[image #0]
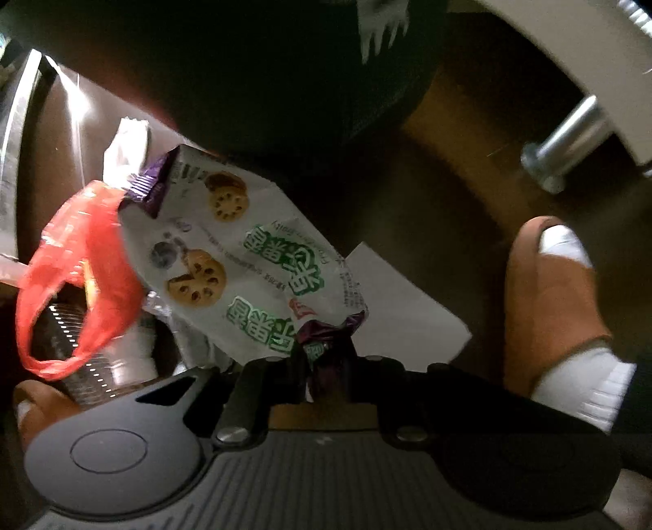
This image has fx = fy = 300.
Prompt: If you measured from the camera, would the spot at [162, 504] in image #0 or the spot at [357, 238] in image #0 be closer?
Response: spot at [162, 504] in image #0

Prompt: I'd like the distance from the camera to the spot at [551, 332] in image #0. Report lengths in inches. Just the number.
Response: 7.5

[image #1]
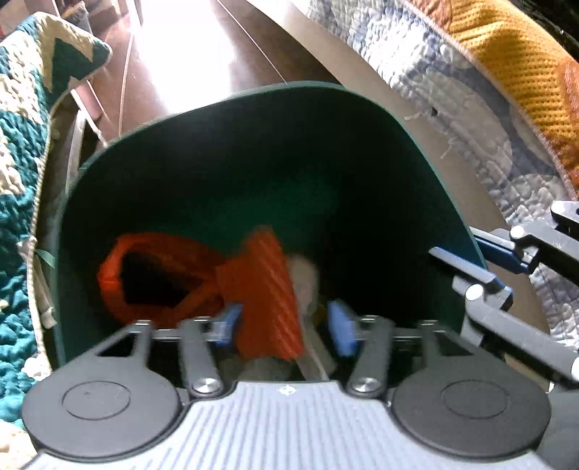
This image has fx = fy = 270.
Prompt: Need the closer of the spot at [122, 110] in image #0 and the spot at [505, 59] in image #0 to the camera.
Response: spot at [122, 110] in image #0

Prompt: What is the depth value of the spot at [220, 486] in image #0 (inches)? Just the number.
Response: 1.7

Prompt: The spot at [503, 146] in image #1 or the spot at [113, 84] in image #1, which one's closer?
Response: spot at [503, 146] in image #1

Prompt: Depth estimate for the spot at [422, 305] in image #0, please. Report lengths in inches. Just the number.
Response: 9.9

